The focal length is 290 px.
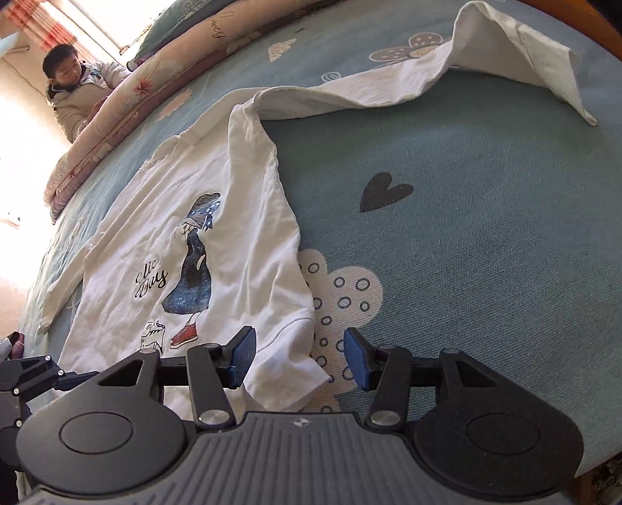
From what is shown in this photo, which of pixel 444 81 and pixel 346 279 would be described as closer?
pixel 346 279

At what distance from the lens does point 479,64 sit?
0.601ft

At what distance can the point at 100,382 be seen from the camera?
0.063 metres

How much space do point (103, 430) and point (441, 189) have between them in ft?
0.707

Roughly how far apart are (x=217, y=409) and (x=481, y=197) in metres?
0.191

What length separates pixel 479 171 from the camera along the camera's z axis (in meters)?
0.170

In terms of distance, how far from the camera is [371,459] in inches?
1.77

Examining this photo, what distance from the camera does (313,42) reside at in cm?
44.1

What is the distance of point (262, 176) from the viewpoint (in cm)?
27.1

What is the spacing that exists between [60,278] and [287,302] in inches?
22.59

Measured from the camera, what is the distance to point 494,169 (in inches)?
6.46

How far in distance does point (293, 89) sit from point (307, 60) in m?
0.215

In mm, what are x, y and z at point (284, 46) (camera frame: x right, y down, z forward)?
(-35, -482, 499)

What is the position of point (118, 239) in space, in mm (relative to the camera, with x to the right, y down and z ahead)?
(-307, -47, 420)

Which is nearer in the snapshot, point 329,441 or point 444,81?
point 329,441

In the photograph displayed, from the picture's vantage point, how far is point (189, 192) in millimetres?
342

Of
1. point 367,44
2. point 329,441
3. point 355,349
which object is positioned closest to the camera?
point 329,441

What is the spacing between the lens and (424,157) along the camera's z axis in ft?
0.652

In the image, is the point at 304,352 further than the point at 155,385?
Yes

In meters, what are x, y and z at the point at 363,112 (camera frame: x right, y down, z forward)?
(0.063, -0.156, 0.257)

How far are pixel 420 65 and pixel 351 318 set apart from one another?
248 mm

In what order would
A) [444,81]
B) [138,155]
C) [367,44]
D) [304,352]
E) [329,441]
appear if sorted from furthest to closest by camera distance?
[138,155] → [367,44] → [444,81] → [304,352] → [329,441]

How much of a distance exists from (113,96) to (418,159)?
3.652ft
